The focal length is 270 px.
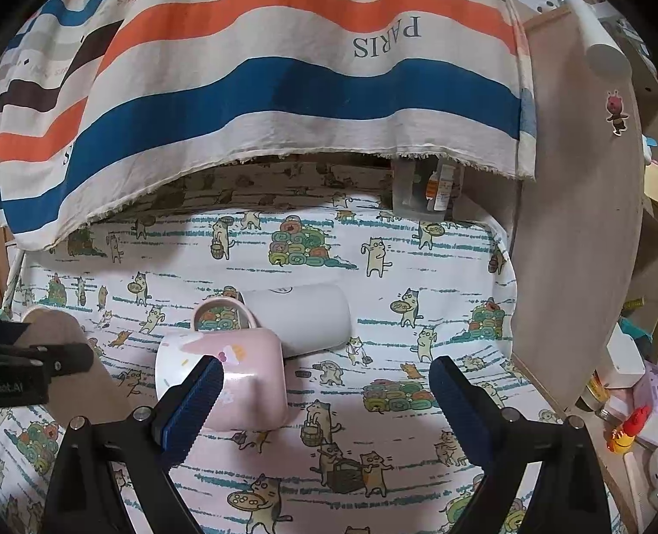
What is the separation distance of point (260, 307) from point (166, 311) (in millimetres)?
194

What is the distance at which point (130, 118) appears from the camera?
0.616ft

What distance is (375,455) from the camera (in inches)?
6.67

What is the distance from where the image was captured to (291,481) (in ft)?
0.461

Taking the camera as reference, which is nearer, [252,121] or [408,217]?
[252,121]

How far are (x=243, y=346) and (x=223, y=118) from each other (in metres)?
0.234

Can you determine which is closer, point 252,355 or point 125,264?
point 252,355

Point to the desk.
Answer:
(413, 303)

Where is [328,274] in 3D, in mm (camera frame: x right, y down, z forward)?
(-1, 10, 335)

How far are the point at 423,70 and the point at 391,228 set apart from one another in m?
0.199

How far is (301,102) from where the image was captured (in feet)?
0.801

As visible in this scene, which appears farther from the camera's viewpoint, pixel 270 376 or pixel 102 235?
pixel 102 235

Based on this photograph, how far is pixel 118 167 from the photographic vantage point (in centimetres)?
19.8

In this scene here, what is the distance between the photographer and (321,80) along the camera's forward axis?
25.2 centimetres

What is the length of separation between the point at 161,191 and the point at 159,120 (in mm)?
226

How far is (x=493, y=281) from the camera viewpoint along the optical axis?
0.346 metres

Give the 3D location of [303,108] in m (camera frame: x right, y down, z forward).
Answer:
(-0.027, -0.171, 0.249)

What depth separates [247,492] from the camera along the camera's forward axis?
0.417 feet
